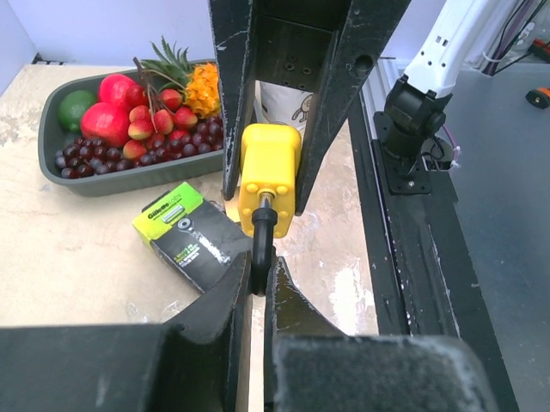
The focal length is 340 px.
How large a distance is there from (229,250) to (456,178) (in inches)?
16.33

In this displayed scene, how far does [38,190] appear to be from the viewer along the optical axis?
0.548m

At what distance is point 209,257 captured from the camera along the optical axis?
0.435 m

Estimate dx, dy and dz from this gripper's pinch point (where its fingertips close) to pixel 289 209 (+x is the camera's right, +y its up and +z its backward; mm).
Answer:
(12, 24, -8)

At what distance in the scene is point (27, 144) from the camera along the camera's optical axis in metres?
0.604

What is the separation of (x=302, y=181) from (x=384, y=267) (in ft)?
1.208

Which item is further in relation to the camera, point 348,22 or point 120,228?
point 120,228

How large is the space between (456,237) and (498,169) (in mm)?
183

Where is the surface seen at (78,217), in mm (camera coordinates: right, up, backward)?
(-317, -14, -522)

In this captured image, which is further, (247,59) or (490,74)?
(490,74)

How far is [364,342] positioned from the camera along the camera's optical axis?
3.4 cm

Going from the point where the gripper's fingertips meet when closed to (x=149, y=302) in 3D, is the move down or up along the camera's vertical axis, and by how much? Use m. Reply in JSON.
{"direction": "down", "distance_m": 0.103}

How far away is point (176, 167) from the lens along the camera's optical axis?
0.521 meters

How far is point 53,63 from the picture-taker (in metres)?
0.782

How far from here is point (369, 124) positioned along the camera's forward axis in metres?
0.664

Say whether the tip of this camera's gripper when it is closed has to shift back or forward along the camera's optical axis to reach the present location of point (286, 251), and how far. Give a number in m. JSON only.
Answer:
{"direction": "forward", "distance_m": 0.353}

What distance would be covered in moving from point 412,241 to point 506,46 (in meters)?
0.538

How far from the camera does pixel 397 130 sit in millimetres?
559

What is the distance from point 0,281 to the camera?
1.510ft

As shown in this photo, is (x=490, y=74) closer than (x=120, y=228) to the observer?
No

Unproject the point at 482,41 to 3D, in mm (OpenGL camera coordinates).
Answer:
(444, 367, -727)

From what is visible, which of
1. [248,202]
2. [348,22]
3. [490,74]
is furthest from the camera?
[490,74]

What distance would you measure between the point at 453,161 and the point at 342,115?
530 mm

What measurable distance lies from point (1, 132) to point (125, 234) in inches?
14.01

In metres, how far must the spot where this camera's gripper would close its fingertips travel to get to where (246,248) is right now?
0.299

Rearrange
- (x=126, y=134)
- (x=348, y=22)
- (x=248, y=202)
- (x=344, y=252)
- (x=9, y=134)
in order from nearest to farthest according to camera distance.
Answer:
(x=348, y=22), (x=248, y=202), (x=344, y=252), (x=126, y=134), (x=9, y=134)

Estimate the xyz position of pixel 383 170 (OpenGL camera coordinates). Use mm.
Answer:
(182, 68, -589)
